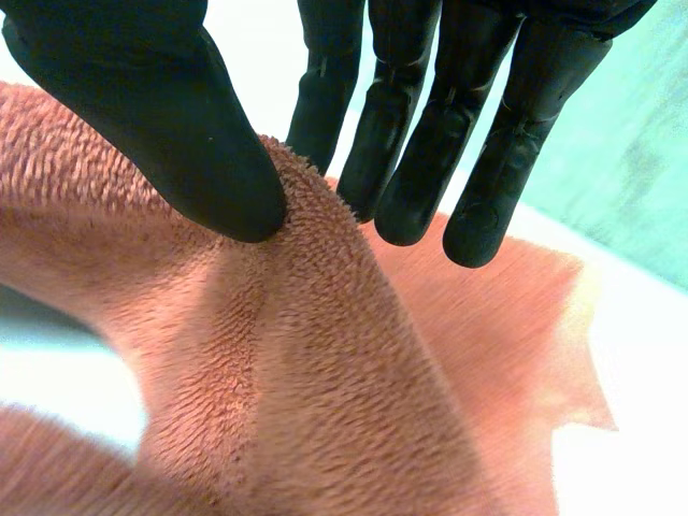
1. Which is the more faraway one, the spot at pixel 459,148 or the spot at pixel 668,115?
the spot at pixel 668,115
2. The spot at pixel 639,103 is how far from the camera in centimeters? No need to be exact. Write numbers in words.
forty-seven centimetres
3. What's the range from the camera to the spot at pixel 624,254 in centimeters? No need to be exact. Write numbers in words.
forty-nine centimetres
4. please estimate depth for the spot at pixel 462,253
Answer in centimeters. No need to be exact. Write numbers in words.
twelve centimetres
5. Of the spot at pixel 672,354 and the spot at pixel 642,56, which is a longer way from the camera?
the spot at pixel 642,56
6. If you stretched a string from the spot at pixel 639,103 straight to the spot at pixel 462,253, how long would it be in centimeters? No need to be exact. Write numbers in words.
forty-nine centimetres
7. Measure the straight-line distance from the spot at pixel 624,254 to the spot at pixel 459,148. Answer in centimeters. No need to be exact. Write numbers in words.
forty-seven centimetres
